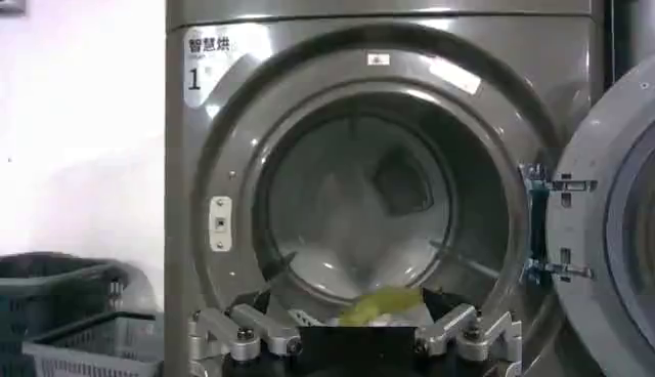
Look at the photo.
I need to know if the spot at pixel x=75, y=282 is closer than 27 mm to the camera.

No

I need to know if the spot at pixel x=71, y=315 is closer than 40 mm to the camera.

No

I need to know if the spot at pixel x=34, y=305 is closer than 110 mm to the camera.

Yes

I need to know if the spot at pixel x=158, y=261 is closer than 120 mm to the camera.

Yes

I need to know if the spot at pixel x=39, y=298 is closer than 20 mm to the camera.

No

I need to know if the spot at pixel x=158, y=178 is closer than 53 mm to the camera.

No

